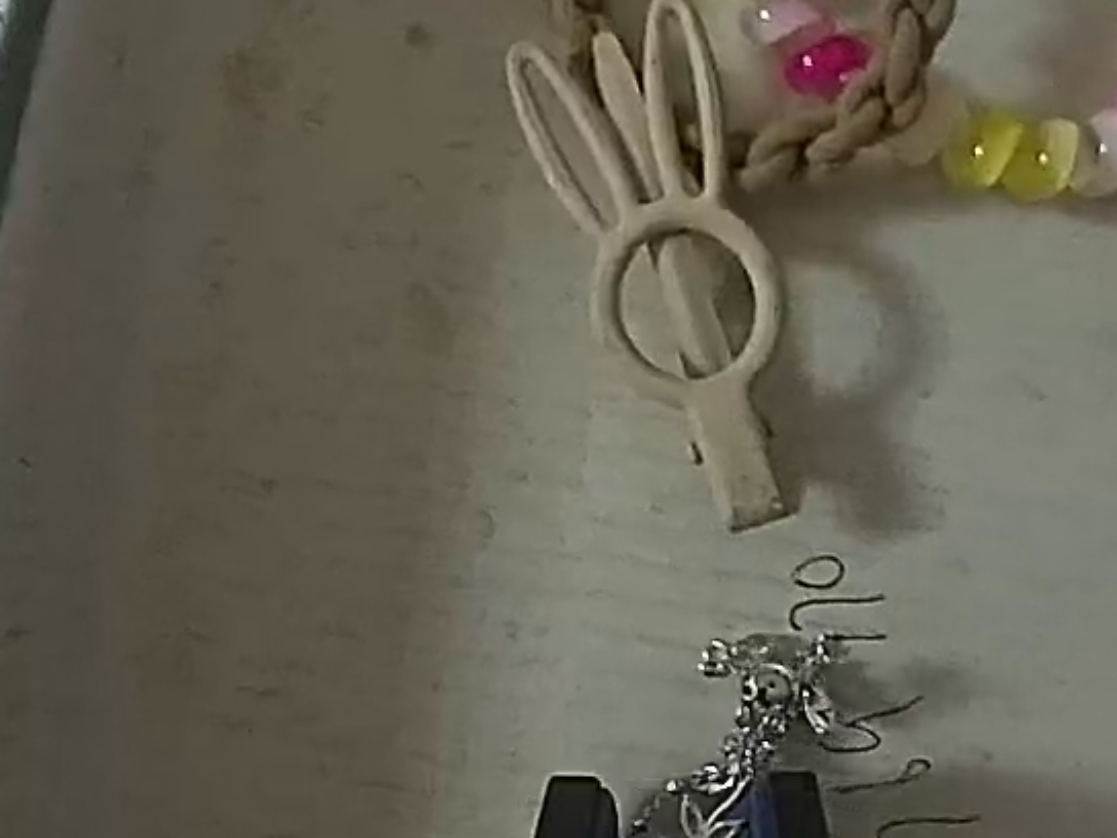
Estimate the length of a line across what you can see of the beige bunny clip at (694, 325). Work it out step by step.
Actual span: about 5.4 cm
Edges: (597, 33), (761, 524)
Apparent span = sqrt((761 - 597)^2 + (524 - 33)^2) = 518 px
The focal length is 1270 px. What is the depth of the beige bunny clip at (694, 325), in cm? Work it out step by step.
Distance from the camera = focal length * actual span / apparent span = 1270 * 5.4 / 518 = 13.2 cm
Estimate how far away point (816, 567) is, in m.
0.134
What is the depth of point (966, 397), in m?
0.135
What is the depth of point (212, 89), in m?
0.135
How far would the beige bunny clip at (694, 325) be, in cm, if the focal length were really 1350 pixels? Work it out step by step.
Distance from the camera = focal length * actual span / apparent span = 1350 * 5.4 / 518 = 14.1 cm
